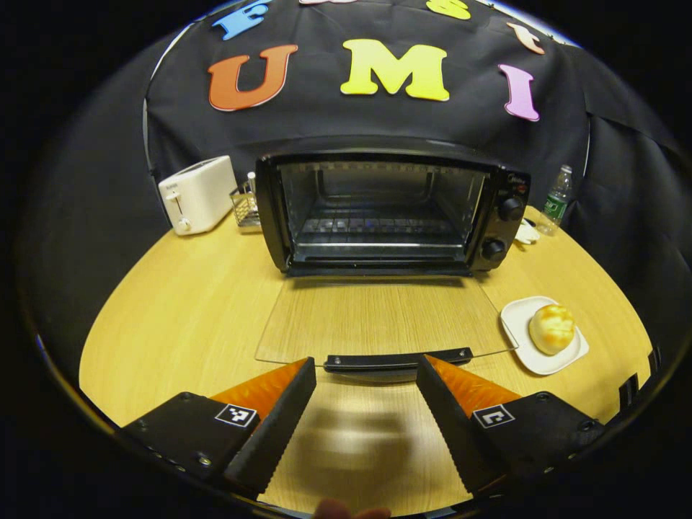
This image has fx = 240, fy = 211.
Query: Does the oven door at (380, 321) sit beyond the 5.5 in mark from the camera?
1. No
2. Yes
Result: 2. Yes
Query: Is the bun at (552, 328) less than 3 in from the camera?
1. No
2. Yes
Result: 1. No
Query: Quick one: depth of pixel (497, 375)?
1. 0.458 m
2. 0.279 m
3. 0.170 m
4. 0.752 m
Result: 3. 0.170 m
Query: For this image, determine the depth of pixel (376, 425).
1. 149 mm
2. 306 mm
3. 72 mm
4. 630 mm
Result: 1. 149 mm
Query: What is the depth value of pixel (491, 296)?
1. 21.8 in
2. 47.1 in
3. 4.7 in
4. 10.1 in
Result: 4. 10.1 in
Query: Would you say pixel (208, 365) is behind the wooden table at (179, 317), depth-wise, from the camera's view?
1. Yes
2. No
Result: 2. No
